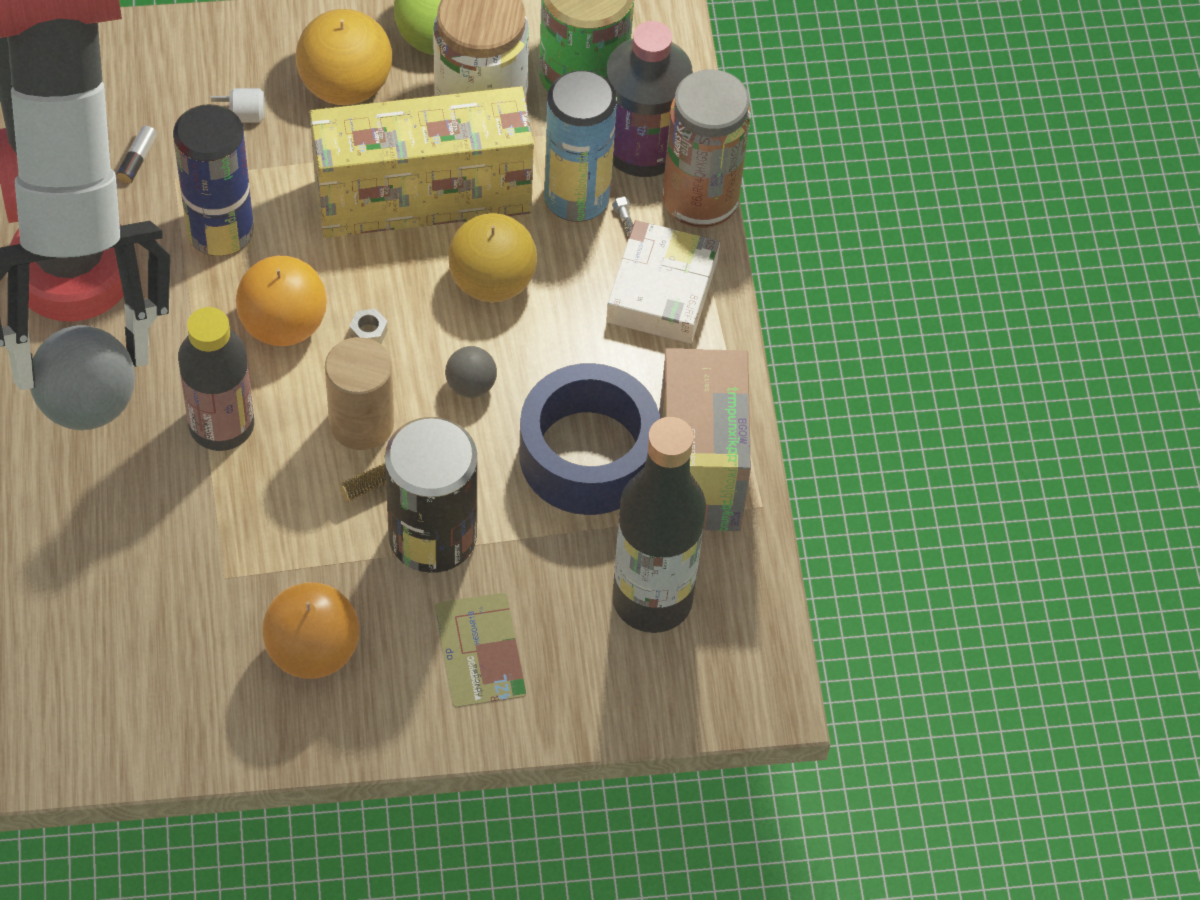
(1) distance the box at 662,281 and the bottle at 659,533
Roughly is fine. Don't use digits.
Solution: Thirty-one centimetres
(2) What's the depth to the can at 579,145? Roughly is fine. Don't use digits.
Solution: Two hundred twenty-seven centimetres
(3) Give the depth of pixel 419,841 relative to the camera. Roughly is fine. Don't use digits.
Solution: Two hundred eighty-five centimetres
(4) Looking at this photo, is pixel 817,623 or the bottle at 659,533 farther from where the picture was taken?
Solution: Pixel 817,623
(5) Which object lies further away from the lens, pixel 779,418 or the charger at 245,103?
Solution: Pixel 779,418
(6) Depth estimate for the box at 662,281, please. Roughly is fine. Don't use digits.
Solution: Two hundred thirty centimetres
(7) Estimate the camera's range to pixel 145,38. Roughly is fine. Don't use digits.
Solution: Two hundred forty-four centimetres
